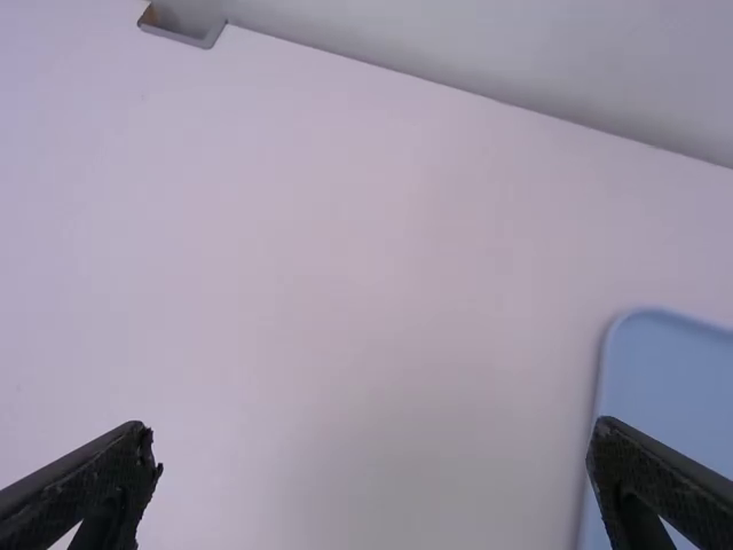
the spot at pixel (620, 434) further than 4 centimetres from cam
Return a boolean.
True
the spot at pixel (574, 178) further than 50 centimetres from cam
Return a boolean.
False
the spot at pixel (409, 384) further than 10 centimetres from cam
Return a boolean.
True
the spot at pixel (329, 99) further than 70 centimetres from cam
Return a boolean.
False
the spot at pixel (139, 79) further than 10 centimetres from cam
Return a boolean.
True
the spot at pixel (286, 217) further than 41 centimetres from cam
Return a boolean.
False
Looking at this photo, what's the depth of the spot at pixel (472, 230)? In centimetres, please. No need to be exact. Leave out the unit.
30
